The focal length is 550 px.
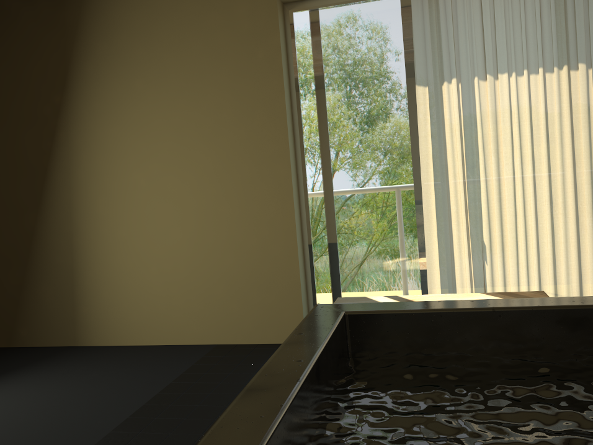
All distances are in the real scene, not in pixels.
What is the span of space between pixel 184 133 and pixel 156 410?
73.6 inches

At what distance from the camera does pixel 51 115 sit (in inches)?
159

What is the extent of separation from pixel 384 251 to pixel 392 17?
154cm

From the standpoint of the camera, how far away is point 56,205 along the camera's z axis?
410 centimetres

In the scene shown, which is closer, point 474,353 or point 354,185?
point 474,353

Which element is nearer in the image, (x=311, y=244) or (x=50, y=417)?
(x=50, y=417)

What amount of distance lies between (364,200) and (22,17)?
285cm

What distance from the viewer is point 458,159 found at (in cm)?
337

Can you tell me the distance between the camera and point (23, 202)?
164 inches

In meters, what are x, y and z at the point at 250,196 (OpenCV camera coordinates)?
(-0.31, -0.18, 3.74)

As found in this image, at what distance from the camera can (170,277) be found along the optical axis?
393cm

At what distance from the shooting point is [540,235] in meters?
3.28

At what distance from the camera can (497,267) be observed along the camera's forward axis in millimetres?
3360

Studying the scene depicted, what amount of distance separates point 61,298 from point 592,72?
12.8 feet

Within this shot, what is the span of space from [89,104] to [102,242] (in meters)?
1.01

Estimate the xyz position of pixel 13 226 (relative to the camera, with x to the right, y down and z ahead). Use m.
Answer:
(-2.15, 0.03, 4.20)

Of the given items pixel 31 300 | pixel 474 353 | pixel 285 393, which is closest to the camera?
pixel 285 393

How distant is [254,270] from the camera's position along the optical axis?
149 inches

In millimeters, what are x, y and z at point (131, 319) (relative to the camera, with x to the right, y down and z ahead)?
(-1206, 706, 4035)

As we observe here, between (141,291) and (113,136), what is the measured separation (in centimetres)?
114

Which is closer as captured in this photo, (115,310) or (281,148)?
(281,148)

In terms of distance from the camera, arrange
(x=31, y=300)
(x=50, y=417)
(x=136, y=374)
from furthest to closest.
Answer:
(x=31, y=300), (x=136, y=374), (x=50, y=417)

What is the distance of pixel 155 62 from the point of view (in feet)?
12.5
